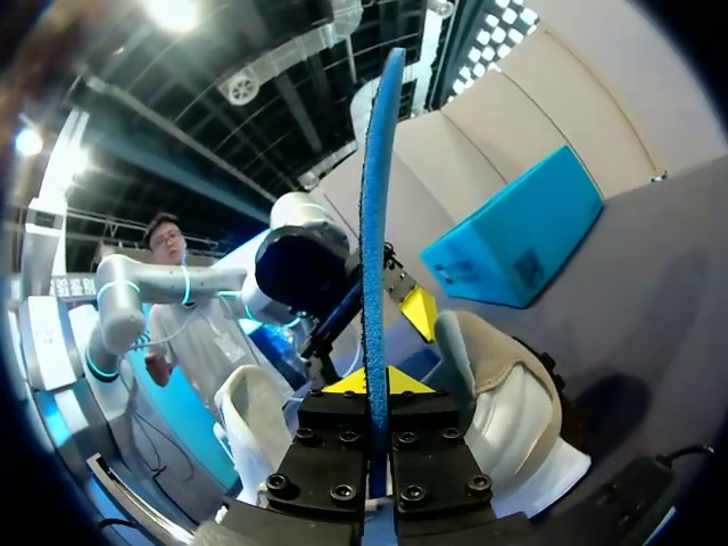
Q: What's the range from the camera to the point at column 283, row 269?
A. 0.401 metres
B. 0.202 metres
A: B. 0.202 metres
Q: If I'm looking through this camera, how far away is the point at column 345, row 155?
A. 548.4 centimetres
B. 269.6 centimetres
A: A. 548.4 centimetres
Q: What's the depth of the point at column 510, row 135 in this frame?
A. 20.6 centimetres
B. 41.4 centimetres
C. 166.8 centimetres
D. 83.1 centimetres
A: C. 166.8 centimetres
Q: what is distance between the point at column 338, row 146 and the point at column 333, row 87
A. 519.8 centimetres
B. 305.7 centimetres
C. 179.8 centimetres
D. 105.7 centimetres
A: C. 179.8 centimetres
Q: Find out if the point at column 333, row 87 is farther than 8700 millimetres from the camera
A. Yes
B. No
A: B. No
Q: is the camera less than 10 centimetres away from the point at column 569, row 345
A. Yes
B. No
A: B. No
